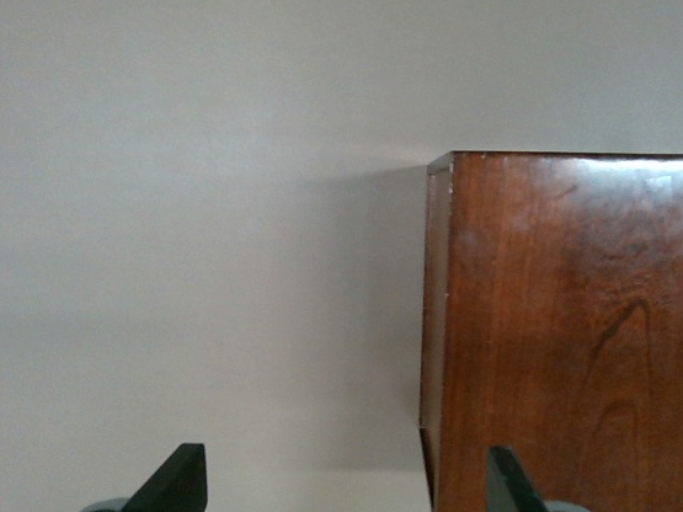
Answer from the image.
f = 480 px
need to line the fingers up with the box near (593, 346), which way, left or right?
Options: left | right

right

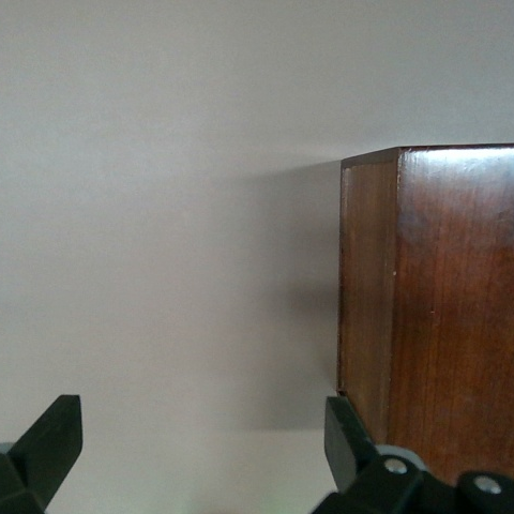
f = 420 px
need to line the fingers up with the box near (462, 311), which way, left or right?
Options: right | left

right

